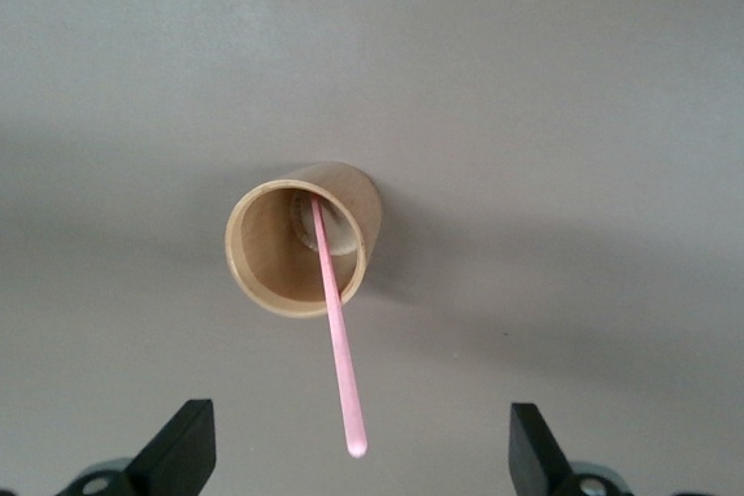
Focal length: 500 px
Operator: To close the sideways distance to the tan cup located at (243, 269), should the arm shift left or right as seen by the wrist camera?
Robot: left
Operator: Turning the photo 90 degrees so its right edge becomes the bottom, would the tan cup located at (243, 269) be below or above the gripper?
Robot: above
